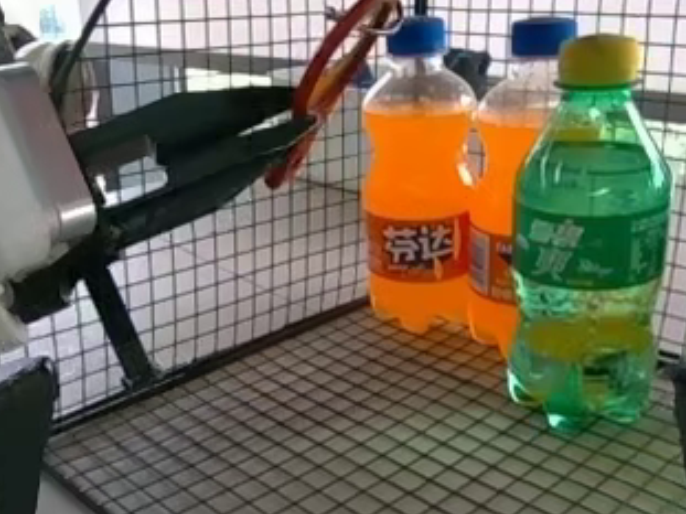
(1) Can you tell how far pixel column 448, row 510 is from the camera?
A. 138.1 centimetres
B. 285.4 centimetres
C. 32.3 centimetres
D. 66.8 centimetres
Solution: C
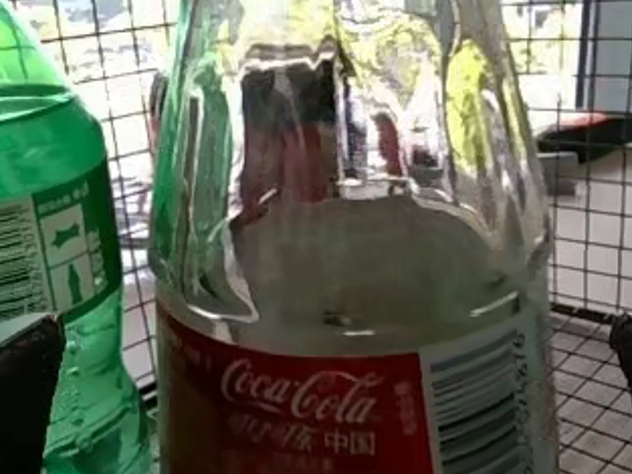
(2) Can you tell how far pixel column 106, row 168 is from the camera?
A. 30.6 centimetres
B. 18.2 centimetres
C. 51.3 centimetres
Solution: B
